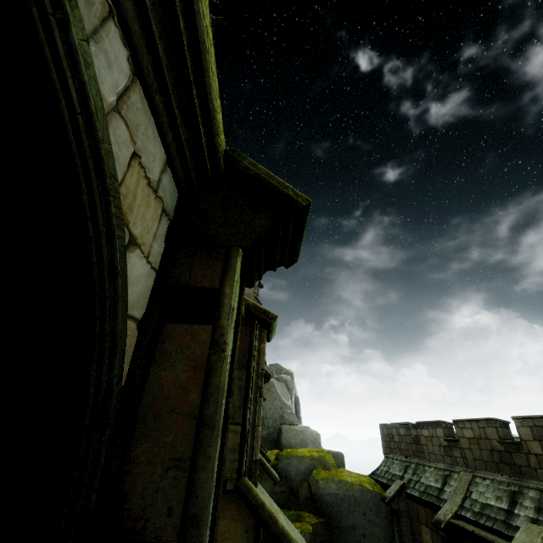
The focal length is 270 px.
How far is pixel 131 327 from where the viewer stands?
3.98ft

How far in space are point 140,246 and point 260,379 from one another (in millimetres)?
3293

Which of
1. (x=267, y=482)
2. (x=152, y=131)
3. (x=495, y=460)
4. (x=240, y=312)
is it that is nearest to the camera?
(x=152, y=131)

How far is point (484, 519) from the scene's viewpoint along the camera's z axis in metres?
9.74

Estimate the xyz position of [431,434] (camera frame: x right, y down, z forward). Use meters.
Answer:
(8.80, 8.99, 14.95)

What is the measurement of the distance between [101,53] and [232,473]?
158 inches

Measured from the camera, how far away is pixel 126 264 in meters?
1.08

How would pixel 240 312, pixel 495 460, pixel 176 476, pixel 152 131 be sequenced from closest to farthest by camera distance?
1. pixel 176 476
2. pixel 152 131
3. pixel 240 312
4. pixel 495 460

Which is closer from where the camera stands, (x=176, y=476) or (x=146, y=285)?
(x=176, y=476)

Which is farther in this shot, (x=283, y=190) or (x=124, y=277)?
(x=283, y=190)

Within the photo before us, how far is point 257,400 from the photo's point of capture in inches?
152

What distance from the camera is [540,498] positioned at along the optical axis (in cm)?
866

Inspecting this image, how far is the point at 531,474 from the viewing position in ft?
30.8

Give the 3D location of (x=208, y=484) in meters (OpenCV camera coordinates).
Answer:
(-0.24, 0.79, 1.01)

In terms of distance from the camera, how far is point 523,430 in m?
9.76

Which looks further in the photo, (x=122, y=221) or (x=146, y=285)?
(x=146, y=285)

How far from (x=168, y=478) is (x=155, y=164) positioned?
1364 millimetres

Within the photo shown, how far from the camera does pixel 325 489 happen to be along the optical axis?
17.6m

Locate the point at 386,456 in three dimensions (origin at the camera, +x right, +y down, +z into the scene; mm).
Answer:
(8231, 13272, 19438)

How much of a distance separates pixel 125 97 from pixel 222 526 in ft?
13.5

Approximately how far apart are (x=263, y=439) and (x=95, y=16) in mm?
29935

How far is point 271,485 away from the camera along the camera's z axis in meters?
8.02

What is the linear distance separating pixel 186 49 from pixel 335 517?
23.1m
